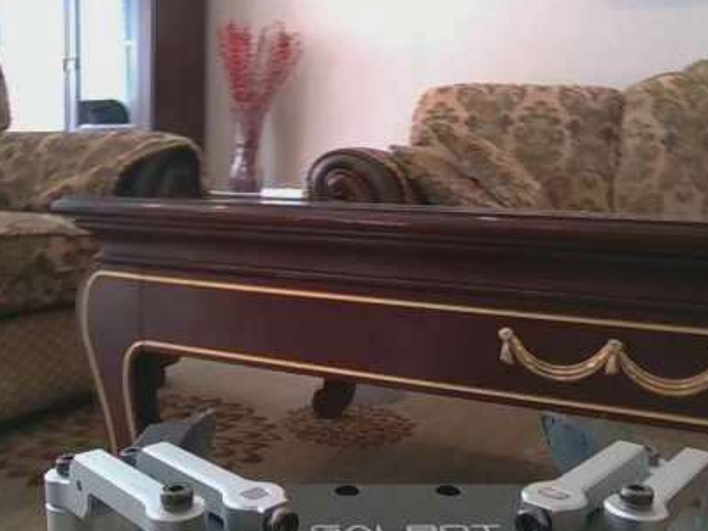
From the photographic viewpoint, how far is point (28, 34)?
3.280 m

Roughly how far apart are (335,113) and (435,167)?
1.120 m

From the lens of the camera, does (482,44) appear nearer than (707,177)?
No

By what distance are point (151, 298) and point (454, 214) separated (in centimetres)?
44.4

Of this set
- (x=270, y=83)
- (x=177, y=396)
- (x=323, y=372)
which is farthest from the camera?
(x=270, y=83)

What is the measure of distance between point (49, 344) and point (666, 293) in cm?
124.1

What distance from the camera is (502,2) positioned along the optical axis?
273.9 cm

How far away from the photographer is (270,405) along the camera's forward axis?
5.523 ft

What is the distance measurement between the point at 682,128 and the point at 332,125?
144.5 cm

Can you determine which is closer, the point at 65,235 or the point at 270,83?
the point at 65,235

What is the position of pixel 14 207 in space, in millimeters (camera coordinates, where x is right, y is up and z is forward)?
(-875, 150, 1757)

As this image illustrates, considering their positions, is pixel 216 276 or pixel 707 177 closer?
pixel 216 276

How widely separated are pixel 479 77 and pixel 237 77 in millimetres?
1037

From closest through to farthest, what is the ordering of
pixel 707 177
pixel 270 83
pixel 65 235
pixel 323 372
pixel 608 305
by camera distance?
pixel 608 305, pixel 323 372, pixel 65 235, pixel 707 177, pixel 270 83

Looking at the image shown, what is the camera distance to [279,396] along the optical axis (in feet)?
5.744

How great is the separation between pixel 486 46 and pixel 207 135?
4.502 feet

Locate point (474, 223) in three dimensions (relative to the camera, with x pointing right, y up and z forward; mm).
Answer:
(126, 44, 724)

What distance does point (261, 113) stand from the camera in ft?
9.968

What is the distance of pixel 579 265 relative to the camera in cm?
70.3

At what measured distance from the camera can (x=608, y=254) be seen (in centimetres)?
68.3

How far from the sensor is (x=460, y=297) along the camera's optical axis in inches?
30.06

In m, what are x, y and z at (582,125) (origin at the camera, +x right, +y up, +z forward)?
(0.789, 0.485, 2.369)

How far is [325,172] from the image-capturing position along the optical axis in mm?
2094
